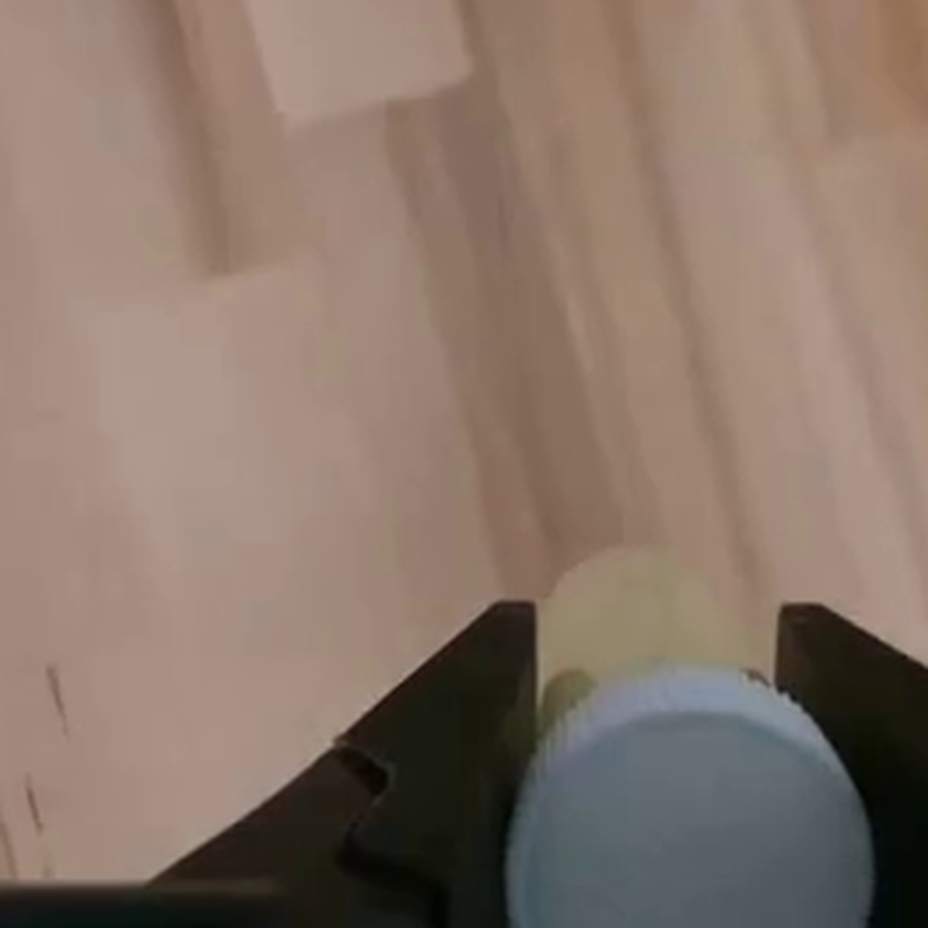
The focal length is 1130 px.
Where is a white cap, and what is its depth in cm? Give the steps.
Position in the image: (691, 849)
Edges: (509, 863), (870, 863)
Apparent size = 870 - 509 = 361 px
Real size: about 2.5 cm
Distance from the camera = focal length * real size / apparent size = 1130 * 2.5 / 361 = 7.8 cm
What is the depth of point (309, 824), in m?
0.06
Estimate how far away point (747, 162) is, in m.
0.24
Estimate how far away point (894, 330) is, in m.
0.24
